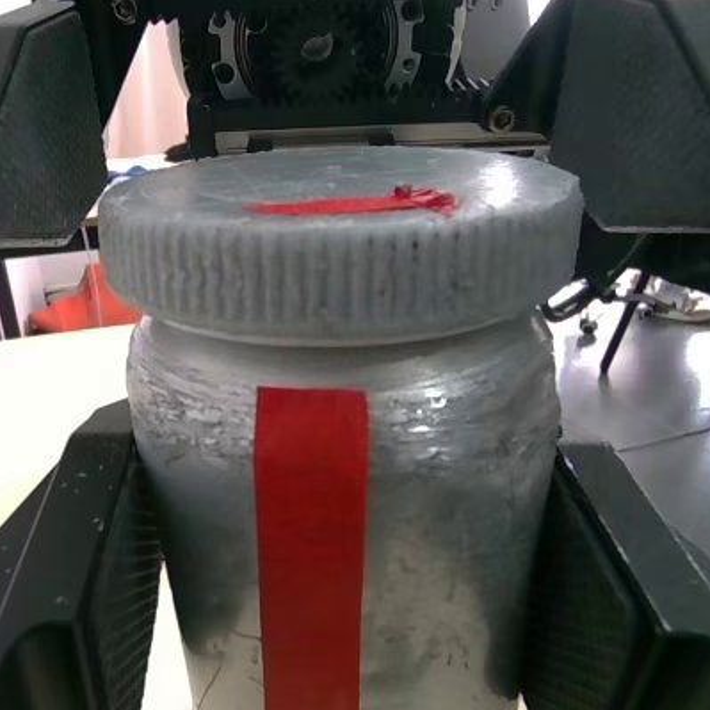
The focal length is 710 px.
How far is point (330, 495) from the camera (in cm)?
6.1
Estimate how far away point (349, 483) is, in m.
0.060
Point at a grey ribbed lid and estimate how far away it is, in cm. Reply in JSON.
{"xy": [205, 262], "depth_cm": 5.8}
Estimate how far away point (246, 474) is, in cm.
6.4
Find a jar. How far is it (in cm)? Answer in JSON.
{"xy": [344, 399], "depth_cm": 6.0}
